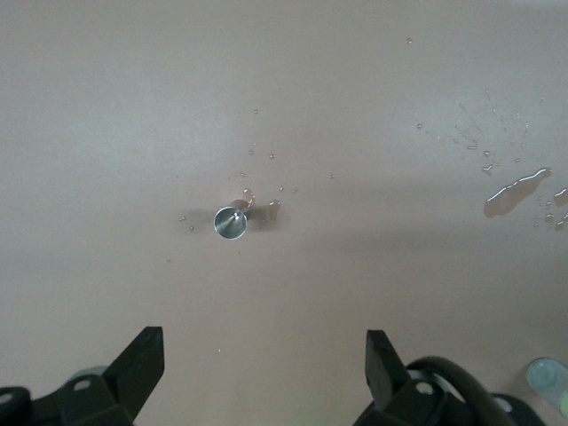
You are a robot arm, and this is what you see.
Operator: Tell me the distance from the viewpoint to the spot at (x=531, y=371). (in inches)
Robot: 26.8in
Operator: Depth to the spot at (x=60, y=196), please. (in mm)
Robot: 605mm
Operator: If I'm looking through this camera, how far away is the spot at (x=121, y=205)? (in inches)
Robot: 24.0in
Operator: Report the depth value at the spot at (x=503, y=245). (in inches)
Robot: 25.4in
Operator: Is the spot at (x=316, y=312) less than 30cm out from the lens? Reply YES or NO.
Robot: NO
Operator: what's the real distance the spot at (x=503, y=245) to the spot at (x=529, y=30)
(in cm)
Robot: 37.6cm
